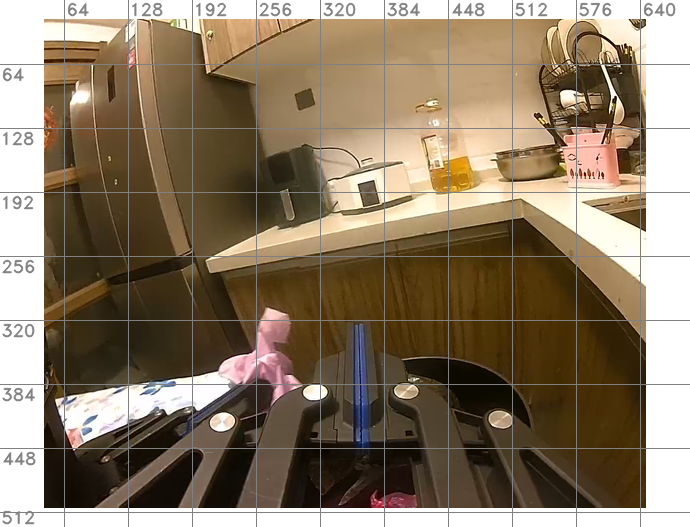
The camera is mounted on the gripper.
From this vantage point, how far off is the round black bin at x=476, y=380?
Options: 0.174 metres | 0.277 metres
0.277 metres
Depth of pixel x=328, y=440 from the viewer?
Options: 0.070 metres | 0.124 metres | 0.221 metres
0.070 metres
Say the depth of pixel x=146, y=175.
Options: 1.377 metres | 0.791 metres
0.791 metres
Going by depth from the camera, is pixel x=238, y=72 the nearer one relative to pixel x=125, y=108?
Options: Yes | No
No
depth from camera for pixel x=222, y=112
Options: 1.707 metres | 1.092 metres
1.092 metres
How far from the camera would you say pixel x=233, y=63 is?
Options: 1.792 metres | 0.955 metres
0.955 metres
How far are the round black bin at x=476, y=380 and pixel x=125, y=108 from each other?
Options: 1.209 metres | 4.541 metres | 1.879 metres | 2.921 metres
1.209 metres
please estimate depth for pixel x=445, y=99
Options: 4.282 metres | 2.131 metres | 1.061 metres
1.061 metres
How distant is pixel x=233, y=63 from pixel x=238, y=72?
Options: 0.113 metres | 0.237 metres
0.113 metres
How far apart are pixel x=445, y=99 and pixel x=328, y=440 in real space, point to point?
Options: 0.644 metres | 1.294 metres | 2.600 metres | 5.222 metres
1.294 metres
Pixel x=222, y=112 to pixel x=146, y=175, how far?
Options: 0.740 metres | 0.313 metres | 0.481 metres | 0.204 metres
0.481 metres
